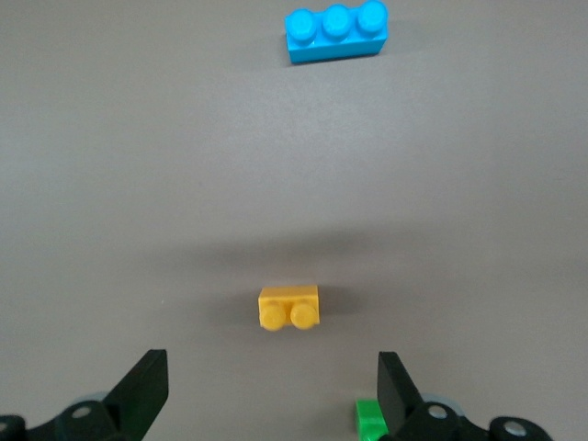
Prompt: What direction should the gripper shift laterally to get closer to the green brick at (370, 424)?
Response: Right

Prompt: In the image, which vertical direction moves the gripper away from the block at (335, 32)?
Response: Down

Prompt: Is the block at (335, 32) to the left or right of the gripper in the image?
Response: Right

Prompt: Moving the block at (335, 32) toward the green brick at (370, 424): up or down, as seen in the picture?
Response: Down

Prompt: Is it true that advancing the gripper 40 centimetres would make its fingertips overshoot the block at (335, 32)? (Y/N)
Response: Y

